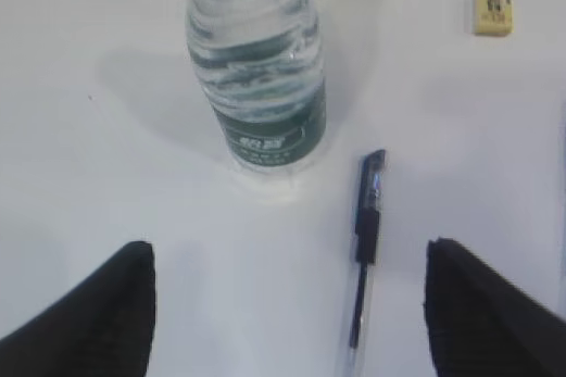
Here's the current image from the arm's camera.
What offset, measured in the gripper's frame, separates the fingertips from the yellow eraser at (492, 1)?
Right 13.4 centimetres / up 2.9 centimetres / forward 25.8 centimetres.
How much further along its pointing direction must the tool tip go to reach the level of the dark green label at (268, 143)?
14.7 centimetres.
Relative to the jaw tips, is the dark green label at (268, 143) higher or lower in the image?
Higher.
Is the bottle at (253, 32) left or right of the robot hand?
Left.
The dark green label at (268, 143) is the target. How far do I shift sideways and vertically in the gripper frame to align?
Left 0.9 centimetres / down 2.6 centimetres.
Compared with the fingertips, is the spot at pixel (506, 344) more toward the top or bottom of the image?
Bottom.
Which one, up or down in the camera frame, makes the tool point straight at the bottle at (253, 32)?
Up.
